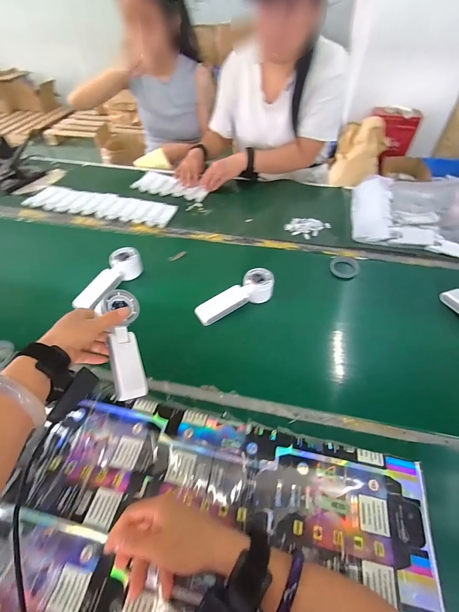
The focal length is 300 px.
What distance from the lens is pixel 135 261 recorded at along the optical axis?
26.12 inches

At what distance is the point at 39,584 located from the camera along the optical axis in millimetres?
337

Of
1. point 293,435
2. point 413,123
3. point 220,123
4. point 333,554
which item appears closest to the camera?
point 333,554

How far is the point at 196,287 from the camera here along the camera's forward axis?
30.65 inches

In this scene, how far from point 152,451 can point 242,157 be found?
2.624 feet

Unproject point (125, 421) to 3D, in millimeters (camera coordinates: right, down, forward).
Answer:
(-156, 172, 448)

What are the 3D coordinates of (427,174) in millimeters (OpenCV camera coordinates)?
(1482, -983, 2247)

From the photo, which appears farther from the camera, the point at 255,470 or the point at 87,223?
the point at 87,223

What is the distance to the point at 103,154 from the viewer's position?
2297 mm

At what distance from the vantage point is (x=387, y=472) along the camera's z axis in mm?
411

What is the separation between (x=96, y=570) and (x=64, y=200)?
86.6cm

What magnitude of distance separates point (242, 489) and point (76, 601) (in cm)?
21.4

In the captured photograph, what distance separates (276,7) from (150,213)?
561mm

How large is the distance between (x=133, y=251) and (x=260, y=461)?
0.492 m

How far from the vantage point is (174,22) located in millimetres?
902

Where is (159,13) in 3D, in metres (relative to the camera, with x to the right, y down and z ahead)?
(-0.200, -0.839, 0.862)

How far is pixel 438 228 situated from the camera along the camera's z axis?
2.420 ft

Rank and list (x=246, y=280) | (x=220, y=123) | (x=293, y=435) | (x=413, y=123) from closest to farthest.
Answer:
(x=293, y=435)
(x=246, y=280)
(x=220, y=123)
(x=413, y=123)

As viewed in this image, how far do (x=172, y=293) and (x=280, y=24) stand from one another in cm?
70.3

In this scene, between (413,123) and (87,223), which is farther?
(413,123)

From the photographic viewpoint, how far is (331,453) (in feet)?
1.392

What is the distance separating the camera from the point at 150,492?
39.4 centimetres

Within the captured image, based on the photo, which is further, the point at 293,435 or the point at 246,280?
the point at 246,280
